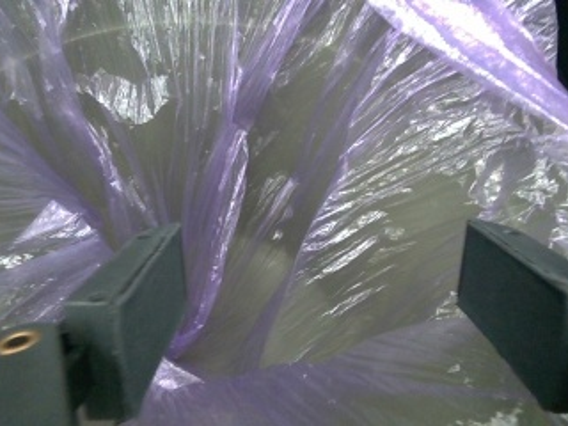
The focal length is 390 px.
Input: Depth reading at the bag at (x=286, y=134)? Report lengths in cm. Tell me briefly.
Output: 18.1 cm, roughly.
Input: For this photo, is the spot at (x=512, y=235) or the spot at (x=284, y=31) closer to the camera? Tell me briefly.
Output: The spot at (x=512, y=235), I think.
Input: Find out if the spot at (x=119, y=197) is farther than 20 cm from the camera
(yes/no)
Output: No
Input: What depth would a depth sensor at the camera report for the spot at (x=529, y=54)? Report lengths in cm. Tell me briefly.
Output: Somewhere near 12.8 cm.
